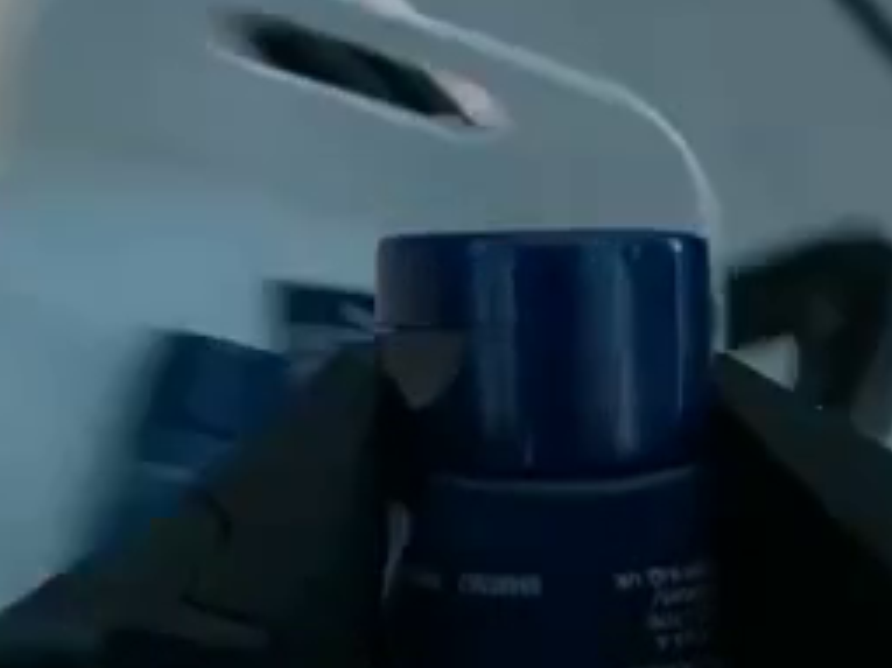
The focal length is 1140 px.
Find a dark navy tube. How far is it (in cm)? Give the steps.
Location: (543, 484)
Edges: (411, 528), (715, 528)
Size in pixels = 715 - 411 = 304 px
Actual size ≈ 2.4 cm
Depth = focal length × actual size / size in pixels = 1140 × 2.4 / 304 = 9.0 cm
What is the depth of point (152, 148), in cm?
24.8
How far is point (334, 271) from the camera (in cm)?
27.3
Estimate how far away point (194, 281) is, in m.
0.26
